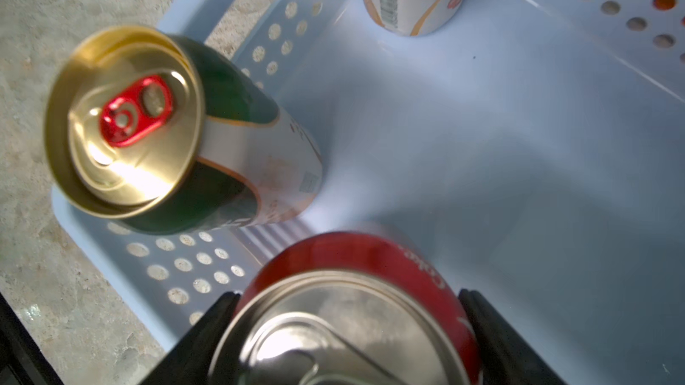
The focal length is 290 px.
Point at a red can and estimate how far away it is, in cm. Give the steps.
Position in the image: (346, 355)
Opposite edges: (222, 338), (474, 337)
Size in pixels = sqrt((474 - 222)**2 + (338 - 337)**2) = 252 px
Real size ~ 5.8 cm
Distance = focal length * real size / size in pixels = 290 * 5.8 / 252 = 6.7 cm
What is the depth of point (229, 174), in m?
0.098
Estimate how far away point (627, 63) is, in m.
0.161
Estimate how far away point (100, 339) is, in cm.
20.6
